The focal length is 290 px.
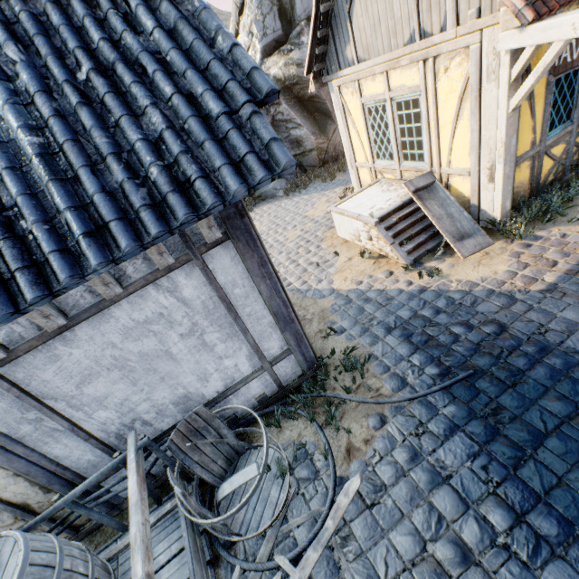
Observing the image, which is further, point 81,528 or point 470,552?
point 81,528

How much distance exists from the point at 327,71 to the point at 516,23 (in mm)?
4376

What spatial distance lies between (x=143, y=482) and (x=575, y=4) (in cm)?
805

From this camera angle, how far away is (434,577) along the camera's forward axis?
2.31 meters

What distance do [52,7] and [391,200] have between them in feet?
18.1

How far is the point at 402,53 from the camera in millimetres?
4996

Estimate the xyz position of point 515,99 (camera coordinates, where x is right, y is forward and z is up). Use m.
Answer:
(3.08, 3.95, 2.59)

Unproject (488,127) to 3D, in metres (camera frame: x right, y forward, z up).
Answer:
(3.07, 4.48, 2.51)

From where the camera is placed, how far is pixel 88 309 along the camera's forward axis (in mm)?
2586

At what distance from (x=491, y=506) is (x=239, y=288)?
3062 mm

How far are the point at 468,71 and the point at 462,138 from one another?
3.16 feet

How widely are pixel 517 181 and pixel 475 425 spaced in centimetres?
439

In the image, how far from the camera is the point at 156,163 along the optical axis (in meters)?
1.81

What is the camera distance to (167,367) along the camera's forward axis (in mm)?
3199

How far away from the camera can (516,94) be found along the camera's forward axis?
3.91m

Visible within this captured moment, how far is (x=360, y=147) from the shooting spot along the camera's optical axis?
7273 mm

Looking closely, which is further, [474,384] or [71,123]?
[474,384]

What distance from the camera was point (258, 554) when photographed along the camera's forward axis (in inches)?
112

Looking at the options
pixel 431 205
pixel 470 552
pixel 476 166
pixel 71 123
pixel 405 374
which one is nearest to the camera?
pixel 71 123

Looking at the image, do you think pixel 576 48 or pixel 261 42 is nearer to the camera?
pixel 576 48

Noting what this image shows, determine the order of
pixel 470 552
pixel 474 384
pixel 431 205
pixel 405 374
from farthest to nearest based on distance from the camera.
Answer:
pixel 431 205 → pixel 405 374 → pixel 474 384 → pixel 470 552

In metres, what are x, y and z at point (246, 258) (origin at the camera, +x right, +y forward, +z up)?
(-0.45, 3.04, 0.33)

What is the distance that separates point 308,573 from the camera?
2.58 metres
